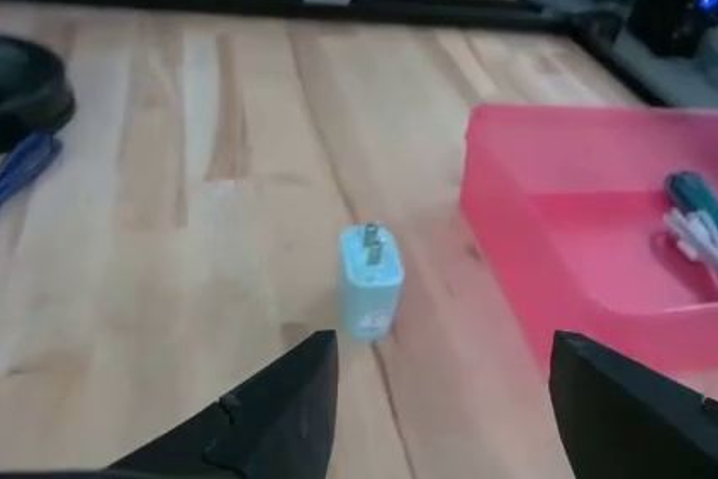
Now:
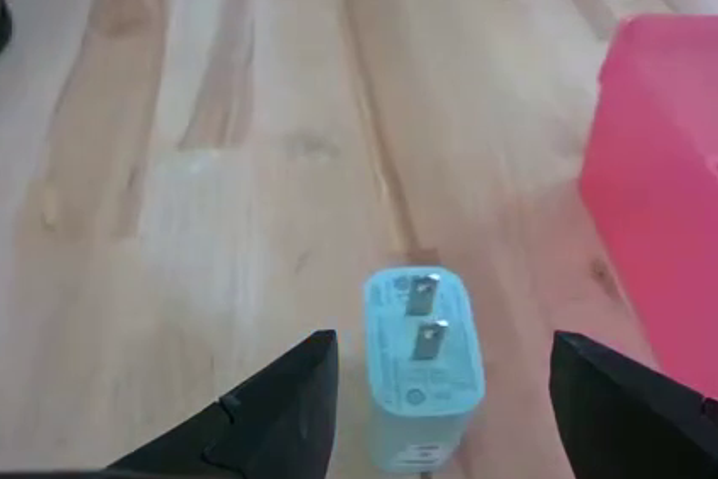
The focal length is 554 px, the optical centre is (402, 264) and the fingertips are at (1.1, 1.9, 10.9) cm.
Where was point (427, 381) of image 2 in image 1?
[375, 273]
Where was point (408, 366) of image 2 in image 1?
[365, 267]
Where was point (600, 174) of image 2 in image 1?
[470, 197]
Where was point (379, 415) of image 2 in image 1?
[352, 290]
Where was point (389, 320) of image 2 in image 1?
[354, 249]
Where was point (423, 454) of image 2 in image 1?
[373, 321]
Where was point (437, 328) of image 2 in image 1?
[378, 245]
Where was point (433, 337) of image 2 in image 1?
[377, 251]
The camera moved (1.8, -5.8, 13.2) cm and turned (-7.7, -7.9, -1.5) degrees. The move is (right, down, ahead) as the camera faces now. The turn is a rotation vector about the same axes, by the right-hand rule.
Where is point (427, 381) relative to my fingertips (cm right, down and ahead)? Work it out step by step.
Same point in image 1: (375, 273)
Lens distortion: small
Without the rotation = (375, 273) rotated by (7.7, 7.9, 1.5) degrees = (452, 198)
Disparity in y = 198 - 381 = -183 px
Pixels from centre = 198 - 264 = -66 px
Depth = (focal length × move down - pixels from centre × move ahead) / disparity = (554 × (-5.8) - (-66) × 13.2) / (-183) = (-3213.2 - (-871.2)) / (-183) = -2342 / (-183) = 12.8 cm
Right of the camera = (x - centre x) × depth / focal length = (427 - 402) × 12.8 / 554 = 0.6 cm
Down from the camera = (y - centre y) × depth / focal length = (381 - 264) × 12.8 / 554 = 2.7 cm
Offset = (right, down, depth) - fingertips = (0.6, 2.7, 12.8) - (1.1, 1.9, 10.9) = (-0.5, 0.8, 1.9) cm
Would closing now pinch that exact spot? maybe
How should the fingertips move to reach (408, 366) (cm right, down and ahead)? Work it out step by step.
Same point in image 1: (365, 267)
Lens distortion: small
Without the rotation = (365, 267) rotated by (7.7, 7.9, 1.5) degrees = (443, 192)
Disparity in y = 192 - 366 = -174 px
Pixels from centre = 192 - 264 = -72 px
Depth = (focal length × move down - pixels from centre × move ahead) / disparity = (554 × (-5.8) - (-72) × 13.2) / (-174) = (-3213.2 - (-950.4)) / (-174) = -2262.8 / (-174) = 13.0 cm
Right of the camera = (x - centre x) × depth / focal length = (408 - 402) × 13.0 / 554 = 0.1 cm
Down from the camera = (y - centre y) × depth / focal length = (366 - 264) × 13.0 / 554 = 2.4 cm
Offset = (right, down, depth) - fingertips = (0.1, 2.4, 13.0) - (1.1, 1.9, 10.9) = (-1.0, 0.5, 2.1) cm
Would closing now pinch that exact spot? no
